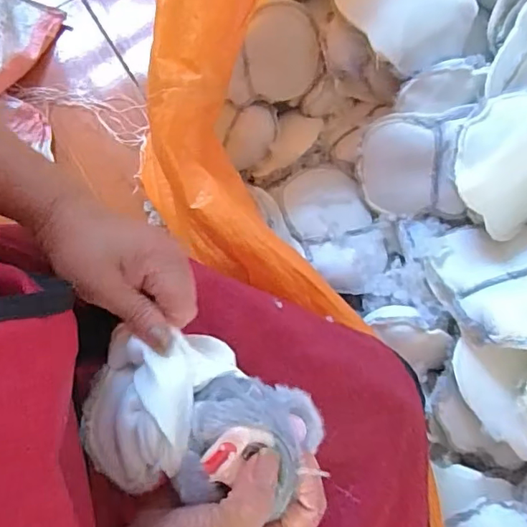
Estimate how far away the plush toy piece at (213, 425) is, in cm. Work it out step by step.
Opposite edges: (84, 400), (320, 445)
True span: about 14.9 cm
Span in the image = sqrt((320 - 84)^2 + (445 - 400)^2) = 240 px
Focal length: about 520 px
Distance from the camera = focal length * true span / span in the image = 520 * 14.9 / 240 = 32.3 cm
